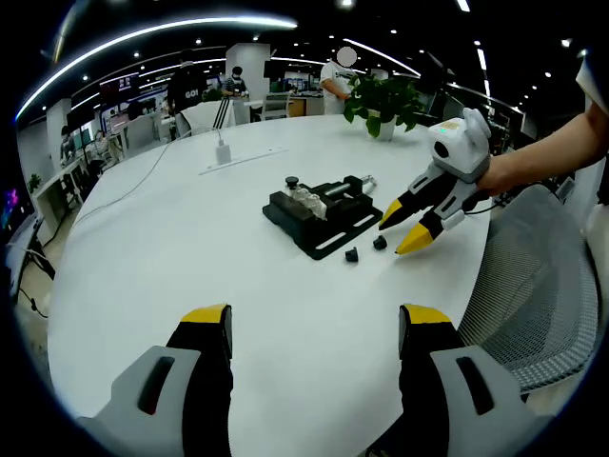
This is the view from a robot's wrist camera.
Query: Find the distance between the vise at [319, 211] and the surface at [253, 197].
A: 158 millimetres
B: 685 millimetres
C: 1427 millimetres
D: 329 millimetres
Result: A
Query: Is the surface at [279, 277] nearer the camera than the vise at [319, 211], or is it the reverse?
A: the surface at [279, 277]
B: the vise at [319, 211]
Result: A
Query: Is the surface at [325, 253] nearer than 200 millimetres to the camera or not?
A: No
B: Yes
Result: A
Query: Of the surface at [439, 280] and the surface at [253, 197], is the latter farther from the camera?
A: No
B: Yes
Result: B
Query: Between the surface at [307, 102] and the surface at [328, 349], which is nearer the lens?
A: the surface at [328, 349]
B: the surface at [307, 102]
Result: A
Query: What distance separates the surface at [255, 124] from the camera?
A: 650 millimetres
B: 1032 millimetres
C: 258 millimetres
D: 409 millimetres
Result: B
